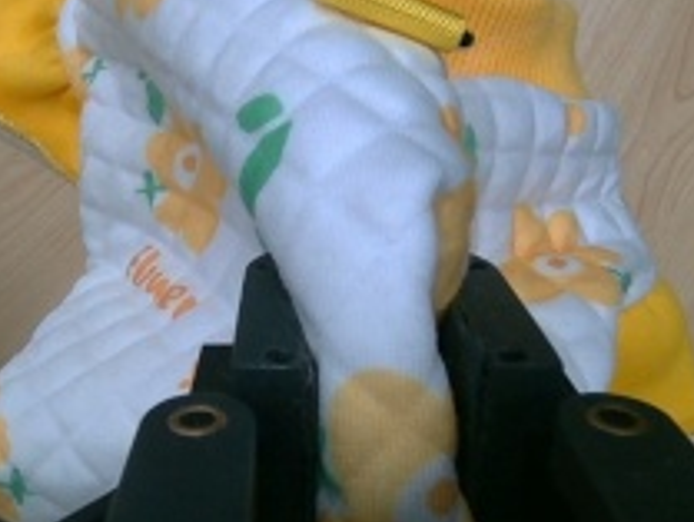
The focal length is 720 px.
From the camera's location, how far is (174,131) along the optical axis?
5.15 inches

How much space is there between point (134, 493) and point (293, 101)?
0.051 metres

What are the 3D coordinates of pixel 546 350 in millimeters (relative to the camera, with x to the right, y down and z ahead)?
(22, 10, 82)

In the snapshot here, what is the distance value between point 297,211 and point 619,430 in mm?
42

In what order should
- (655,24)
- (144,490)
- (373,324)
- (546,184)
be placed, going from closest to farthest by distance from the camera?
(144,490), (373,324), (546,184), (655,24)

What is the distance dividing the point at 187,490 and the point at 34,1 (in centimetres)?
15.6

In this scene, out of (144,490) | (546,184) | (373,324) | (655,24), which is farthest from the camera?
(655,24)

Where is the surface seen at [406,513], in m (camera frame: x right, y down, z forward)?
(0.006, 0.027, 0.079)

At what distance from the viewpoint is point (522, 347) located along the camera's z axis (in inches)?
3.26

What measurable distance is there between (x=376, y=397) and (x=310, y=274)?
1.6cm

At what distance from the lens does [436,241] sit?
88 mm

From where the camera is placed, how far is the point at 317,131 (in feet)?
0.292

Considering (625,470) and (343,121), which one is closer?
(625,470)

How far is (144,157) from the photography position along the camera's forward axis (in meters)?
0.145

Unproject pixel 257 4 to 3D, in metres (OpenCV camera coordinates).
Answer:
(-0.012, -0.034, 0.096)

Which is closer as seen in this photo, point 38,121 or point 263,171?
point 263,171

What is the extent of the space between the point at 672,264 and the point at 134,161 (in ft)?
0.765

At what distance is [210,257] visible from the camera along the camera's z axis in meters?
0.129

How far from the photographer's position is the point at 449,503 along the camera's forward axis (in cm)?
8.1

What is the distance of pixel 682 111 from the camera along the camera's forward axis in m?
0.316

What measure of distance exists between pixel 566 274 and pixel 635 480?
0.081 metres

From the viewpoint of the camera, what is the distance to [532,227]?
15.6 centimetres

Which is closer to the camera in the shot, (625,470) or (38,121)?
(625,470)
